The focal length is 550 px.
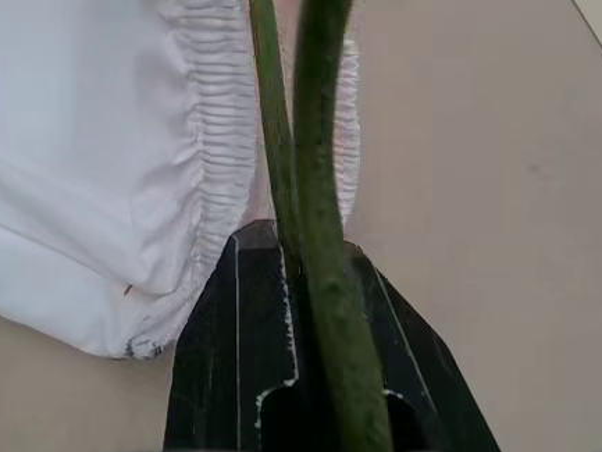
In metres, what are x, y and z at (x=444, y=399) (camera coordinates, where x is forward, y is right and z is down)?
(0.063, 0.016, 0.019)

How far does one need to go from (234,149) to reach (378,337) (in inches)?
3.38

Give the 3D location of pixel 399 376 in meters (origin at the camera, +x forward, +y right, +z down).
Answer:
(0.064, 0.011, 0.017)

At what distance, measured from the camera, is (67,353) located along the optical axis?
184mm

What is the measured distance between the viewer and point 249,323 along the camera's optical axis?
6.5 cm

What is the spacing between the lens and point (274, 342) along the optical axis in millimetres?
63

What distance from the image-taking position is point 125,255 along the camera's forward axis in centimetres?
15.4

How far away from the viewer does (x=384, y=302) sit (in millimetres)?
70

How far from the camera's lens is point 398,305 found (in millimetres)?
71

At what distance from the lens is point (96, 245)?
0.512 feet

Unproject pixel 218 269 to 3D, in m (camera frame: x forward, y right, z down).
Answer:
(0.074, -0.011, 0.006)

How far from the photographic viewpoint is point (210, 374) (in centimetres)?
6.1

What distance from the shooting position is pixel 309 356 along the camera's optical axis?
63 mm
